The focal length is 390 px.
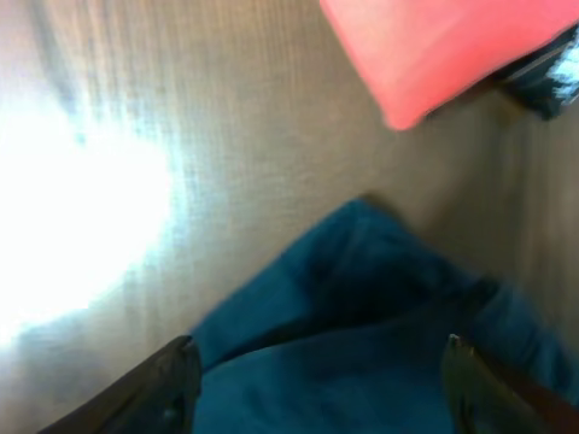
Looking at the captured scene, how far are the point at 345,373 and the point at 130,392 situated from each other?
0.132 metres

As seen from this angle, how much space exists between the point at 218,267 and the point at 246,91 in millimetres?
77

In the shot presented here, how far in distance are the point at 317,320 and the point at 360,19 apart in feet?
0.413

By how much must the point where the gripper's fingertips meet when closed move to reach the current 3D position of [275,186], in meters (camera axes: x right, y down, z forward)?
(-0.013, -0.048, 0.080)

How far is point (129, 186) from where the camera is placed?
0.170 meters

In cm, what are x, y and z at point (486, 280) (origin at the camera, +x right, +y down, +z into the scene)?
(9.8, 3.1, 18.6)

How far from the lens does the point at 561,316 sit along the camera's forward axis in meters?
0.191

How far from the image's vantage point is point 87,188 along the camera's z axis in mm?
169

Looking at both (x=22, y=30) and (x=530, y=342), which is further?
(x=530, y=342)

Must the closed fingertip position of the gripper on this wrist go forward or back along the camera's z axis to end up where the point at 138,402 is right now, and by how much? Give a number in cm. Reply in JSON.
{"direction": "back", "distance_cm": 2.5}

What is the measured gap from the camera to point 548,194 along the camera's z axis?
0.603 feet

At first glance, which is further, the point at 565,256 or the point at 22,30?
the point at 565,256

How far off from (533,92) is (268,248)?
13.6 centimetres

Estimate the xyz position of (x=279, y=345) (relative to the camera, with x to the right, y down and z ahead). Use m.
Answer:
(-0.004, 0.059, 0.181)

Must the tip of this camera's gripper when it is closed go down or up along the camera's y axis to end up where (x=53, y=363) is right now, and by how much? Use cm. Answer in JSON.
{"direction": "down", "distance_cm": 2.9}

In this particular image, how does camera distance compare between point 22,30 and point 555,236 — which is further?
point 555,236

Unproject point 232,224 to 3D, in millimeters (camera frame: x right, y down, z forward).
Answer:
(-25, 3, 175)

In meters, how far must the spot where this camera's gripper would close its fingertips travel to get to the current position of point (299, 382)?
0.097

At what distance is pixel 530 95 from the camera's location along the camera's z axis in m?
0.165

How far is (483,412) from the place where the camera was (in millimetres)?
68

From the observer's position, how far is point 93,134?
167 millimetres

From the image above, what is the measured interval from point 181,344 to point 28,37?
0.145 m

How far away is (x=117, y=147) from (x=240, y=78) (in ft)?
0.193

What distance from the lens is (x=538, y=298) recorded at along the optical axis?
0.620ft

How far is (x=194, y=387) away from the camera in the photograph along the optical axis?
97 mm
